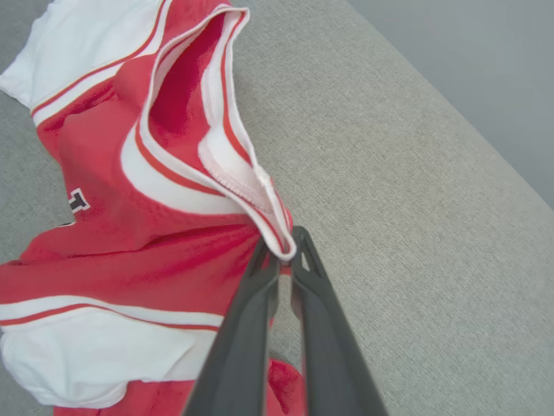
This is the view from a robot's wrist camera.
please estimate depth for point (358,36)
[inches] Roughly 11.2 inches from the viewpoint.
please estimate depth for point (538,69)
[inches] Roughly 13.6 inches from the viewpoint.
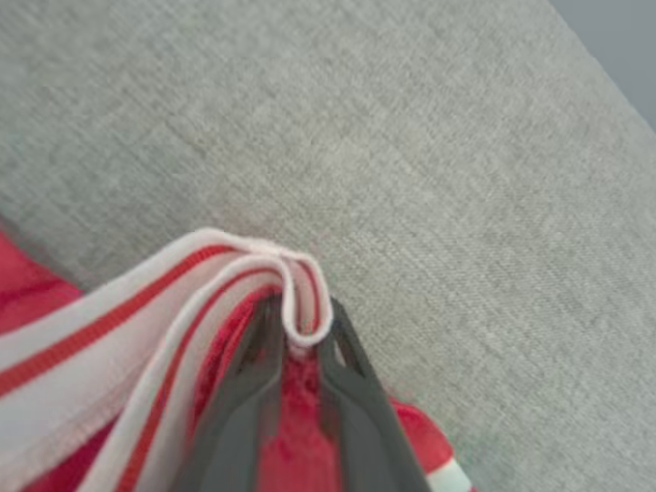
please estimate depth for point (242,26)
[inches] Roughly 4.0 inches from the viewpoint.
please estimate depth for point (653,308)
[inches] Roughly 5.6 inches from the viewpoint.
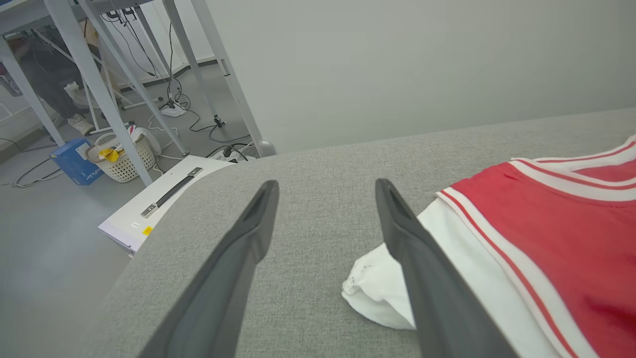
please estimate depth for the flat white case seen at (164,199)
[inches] Roughly 23.9 inches from the viewpoint.
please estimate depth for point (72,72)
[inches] Roughly 55.8 inches from the viewpoint.
